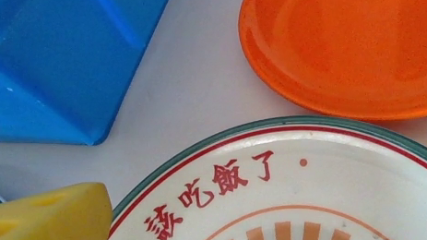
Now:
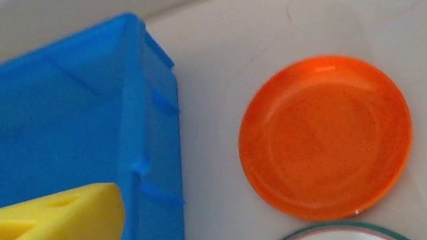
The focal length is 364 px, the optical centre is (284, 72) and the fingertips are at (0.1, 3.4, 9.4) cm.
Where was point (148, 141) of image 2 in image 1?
out of view
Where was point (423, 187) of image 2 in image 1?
out of view
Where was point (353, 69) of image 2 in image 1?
out of view
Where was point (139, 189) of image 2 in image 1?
out of view
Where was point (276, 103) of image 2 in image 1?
out of view
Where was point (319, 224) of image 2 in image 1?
[323, 118]
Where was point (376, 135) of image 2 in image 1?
out of view
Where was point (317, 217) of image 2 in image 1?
[324, 107]
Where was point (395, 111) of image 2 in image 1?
out of view
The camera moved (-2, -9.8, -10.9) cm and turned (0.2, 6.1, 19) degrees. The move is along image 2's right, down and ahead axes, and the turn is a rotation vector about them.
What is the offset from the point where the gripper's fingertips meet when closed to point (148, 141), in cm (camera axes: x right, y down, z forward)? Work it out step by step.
Same point in image 1: out of view, so can't triangulate
Depth by eye ~ 27.1 cm
Right of the camera = (x - centre x) * depth / focal length = (148 - 284) * 27.1 / 364 = -10.1 cm
Down from the camera = (y - centre y) * depth / focal length = (141 - 72) * 27.1 / 364 = 5.1 cm
From the fingertips = (right, down, depth) - fingertips = (-10.1, 5.1, 27.1) - (0.1, 3.4, 9.4) = (-10.2, 1.7, 17.7) cm
Is that point where the fingertips would close? no
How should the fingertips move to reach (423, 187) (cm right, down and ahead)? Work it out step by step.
Same point in image 1: out of view, so can't triangulate
Depth by eye ~ 27.9 cm
Right of the camera ~ 10.8 cm
Down from the camera ~ 8.9 cm
From the fingertips = (right, down, depth) - fingertips = (10.8, 8.9, 27.9) - (0.1, 3.4, 9.4) = (10.7, 5.5, 18.5) cm
Is that point where the fingertips would close? no
